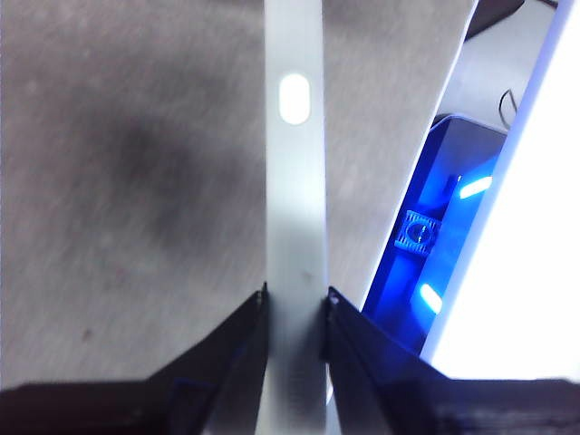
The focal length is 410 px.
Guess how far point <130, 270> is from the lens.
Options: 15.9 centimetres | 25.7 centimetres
25.7 centimetres
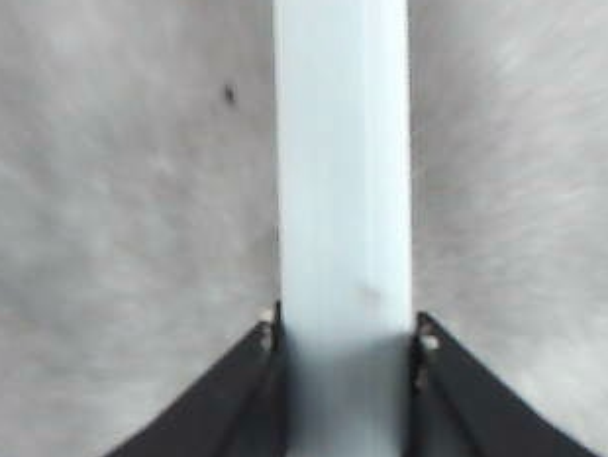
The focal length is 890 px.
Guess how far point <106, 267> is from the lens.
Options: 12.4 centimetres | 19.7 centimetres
19.7 centimetres
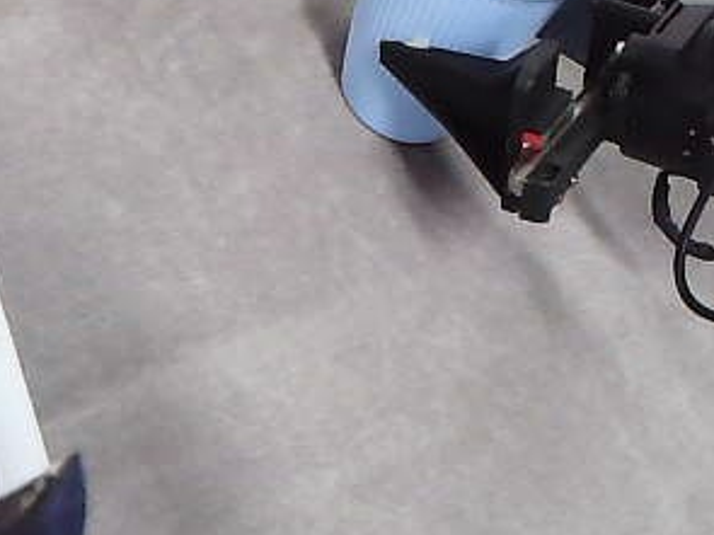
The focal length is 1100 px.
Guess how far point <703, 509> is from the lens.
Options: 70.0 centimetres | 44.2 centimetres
44.2 centimetres
